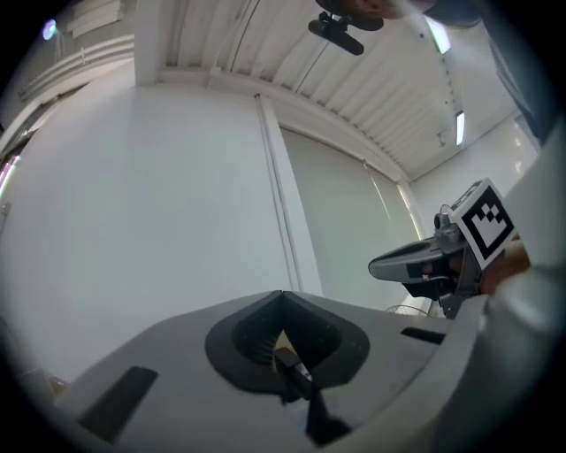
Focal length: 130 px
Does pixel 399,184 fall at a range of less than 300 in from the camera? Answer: Yep
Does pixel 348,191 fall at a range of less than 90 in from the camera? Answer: Yep
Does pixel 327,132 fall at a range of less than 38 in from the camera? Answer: Nope
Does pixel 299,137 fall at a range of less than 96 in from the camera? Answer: Yep
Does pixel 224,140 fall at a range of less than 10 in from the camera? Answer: Nope
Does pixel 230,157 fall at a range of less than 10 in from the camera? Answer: Nope
